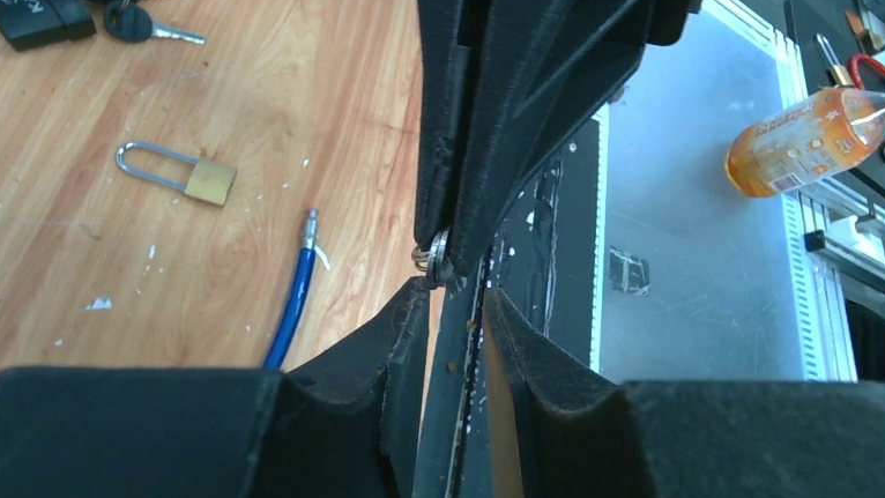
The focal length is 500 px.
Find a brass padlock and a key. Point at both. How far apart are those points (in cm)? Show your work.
Brass padlock: at (212, 175), depth ~ 34.4 cm
Key: at (129, 24), depth ~ 35.0 cm
Difference in the image plane ~ 12.4 cm
Depth difference = 35.0 - 34.4 = 0.6 cm
Distance = sqrt(difference in the image plane**2 + depth difference**2) = sqrt(12.4**2 + 0.6**2) = 12.4 cm
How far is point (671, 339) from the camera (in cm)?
52.5
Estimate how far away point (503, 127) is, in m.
0.098
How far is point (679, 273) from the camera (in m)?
0.563
